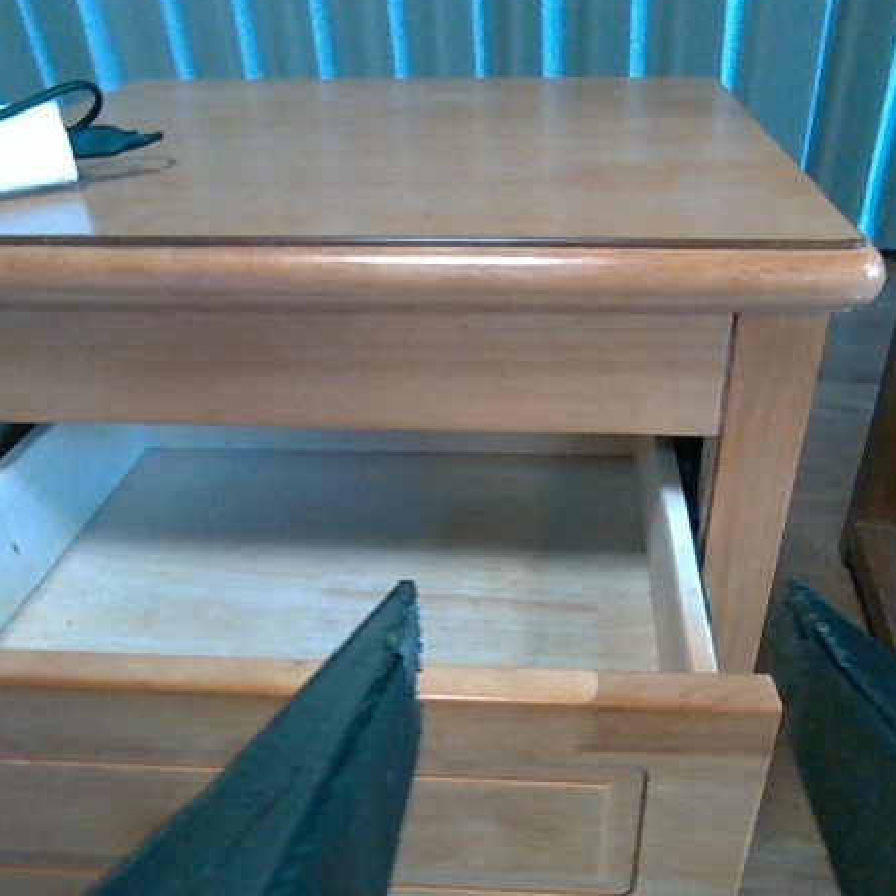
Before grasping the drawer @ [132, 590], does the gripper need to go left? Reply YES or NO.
YES
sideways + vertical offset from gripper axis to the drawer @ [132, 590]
left 22.1cm, then down 23.4cm
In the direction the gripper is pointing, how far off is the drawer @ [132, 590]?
25.9cm
